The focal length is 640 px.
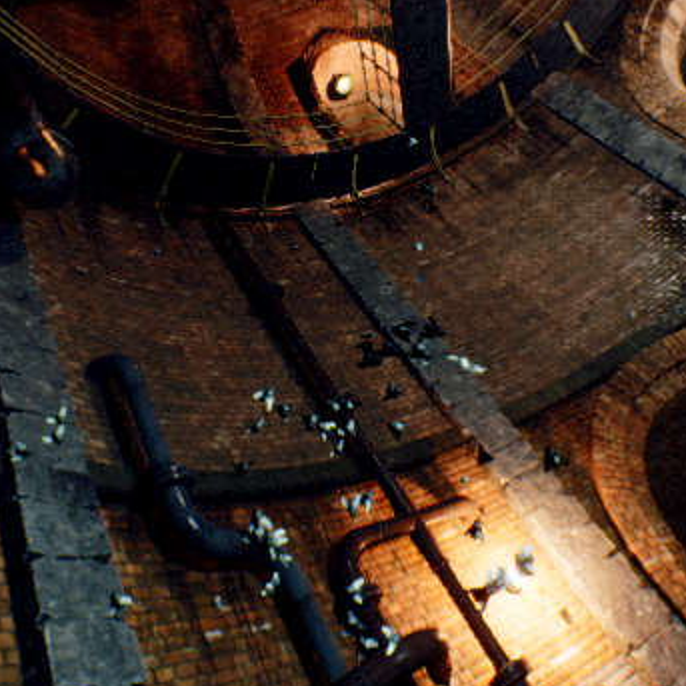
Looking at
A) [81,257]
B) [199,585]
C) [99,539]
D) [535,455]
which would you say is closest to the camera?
[99,539]

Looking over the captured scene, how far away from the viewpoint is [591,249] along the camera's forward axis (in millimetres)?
10371

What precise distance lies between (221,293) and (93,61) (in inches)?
216

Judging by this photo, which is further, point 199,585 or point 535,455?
point 535,455

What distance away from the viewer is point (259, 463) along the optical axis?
6.81m

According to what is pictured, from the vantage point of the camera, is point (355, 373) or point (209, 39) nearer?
point (355, 373)

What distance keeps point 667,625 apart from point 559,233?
5.94 metres

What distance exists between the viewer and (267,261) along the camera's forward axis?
32.4ft

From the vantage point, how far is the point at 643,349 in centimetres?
919

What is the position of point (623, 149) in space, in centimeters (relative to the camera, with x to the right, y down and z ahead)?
(486, -340, 1067)

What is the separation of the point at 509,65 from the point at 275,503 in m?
10.1

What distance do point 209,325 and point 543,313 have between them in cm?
509

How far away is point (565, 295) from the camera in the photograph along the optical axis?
10.0m

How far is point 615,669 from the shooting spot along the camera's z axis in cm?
682

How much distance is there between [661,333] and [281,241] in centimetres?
591

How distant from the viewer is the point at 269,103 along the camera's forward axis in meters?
12.5

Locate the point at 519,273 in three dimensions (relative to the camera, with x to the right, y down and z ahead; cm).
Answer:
(287, -121, 1039)

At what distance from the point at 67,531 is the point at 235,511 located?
1.97 m

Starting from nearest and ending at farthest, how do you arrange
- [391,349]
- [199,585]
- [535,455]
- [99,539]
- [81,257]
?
[391,349] < [99,539] < [199,585] < [81,257] < [535,455]

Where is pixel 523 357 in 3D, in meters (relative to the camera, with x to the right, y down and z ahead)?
(2.61, 0.13, 9.44)

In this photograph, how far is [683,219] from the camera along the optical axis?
32.9 feet

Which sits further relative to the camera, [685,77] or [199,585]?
[685,77]

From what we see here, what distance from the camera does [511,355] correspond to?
31.0 ft
